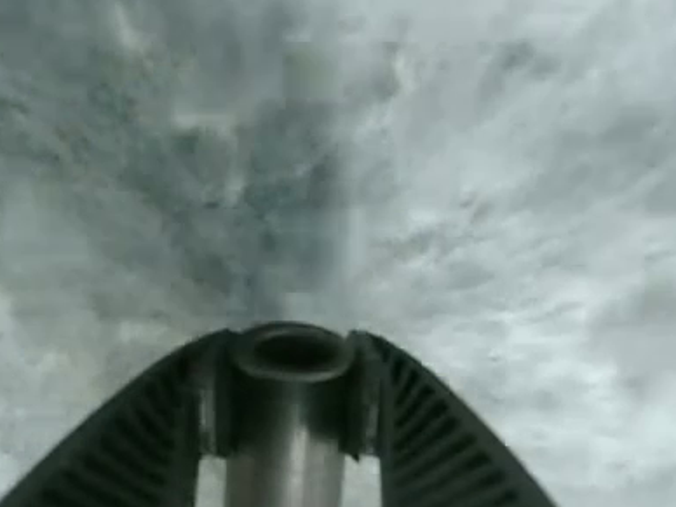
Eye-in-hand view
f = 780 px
Q1. checking depth order, the spot at [521, 157] or the spot at [251, 371] nearer the camera?
A1. the spot at [251, 371]

Q2. Estimate depth: the sleeve near [284, 479]. [millimetres]
A2. 114 millimeters

Q3. How far is the spot at [178, 222] from where the picture was taken (millimetres)?
A3. 138 millimeters

Q4. Tell me how far into the scene the spot at [0, 330] sits, measured from the camera. [millimetres]
A4. 148 millimeters

